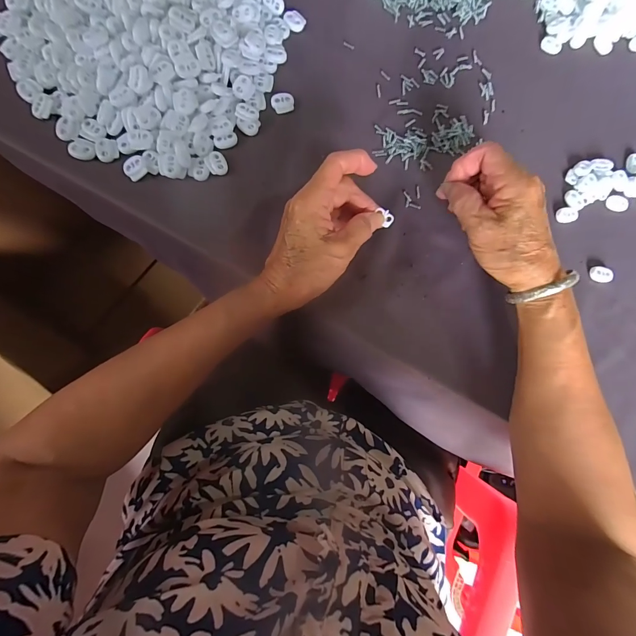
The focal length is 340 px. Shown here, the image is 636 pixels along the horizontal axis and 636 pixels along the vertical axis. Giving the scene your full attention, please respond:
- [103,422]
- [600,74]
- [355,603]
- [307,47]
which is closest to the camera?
[355,603]

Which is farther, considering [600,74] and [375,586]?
[600,74]

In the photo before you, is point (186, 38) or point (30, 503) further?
point (186, 38)

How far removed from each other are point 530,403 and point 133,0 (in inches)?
19.58

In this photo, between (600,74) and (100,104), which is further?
(600,74)

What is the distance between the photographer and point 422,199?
339 millimetres

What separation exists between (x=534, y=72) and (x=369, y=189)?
0.242 m

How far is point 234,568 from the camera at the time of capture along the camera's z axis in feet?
0.639

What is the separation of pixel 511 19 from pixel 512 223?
0.962ft

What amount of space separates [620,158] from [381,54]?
11.25 inches

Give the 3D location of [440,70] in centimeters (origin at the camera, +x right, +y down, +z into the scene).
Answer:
(13.1, -26.5, 35.9)

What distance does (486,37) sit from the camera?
371 mm

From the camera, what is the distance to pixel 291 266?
0.849ft

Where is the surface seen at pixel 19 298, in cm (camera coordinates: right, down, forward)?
(-59.8, -3.8, 67.4)

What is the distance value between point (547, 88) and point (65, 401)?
0.554 m

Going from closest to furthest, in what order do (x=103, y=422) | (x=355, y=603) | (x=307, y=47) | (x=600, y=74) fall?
(x=355, y=603), (x=103, y=422), (x=307, y=47), (x=600, y=74)

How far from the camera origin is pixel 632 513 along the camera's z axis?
0.838 feet

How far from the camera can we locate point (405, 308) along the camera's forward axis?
32.5cm

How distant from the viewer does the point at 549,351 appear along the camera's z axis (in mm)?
272

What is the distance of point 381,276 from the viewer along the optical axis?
322 mm

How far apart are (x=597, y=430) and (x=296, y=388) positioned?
0.288 metres

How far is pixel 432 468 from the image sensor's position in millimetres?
385

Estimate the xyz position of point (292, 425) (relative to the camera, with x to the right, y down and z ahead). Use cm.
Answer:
(-2.6, 11.1, 34.7)
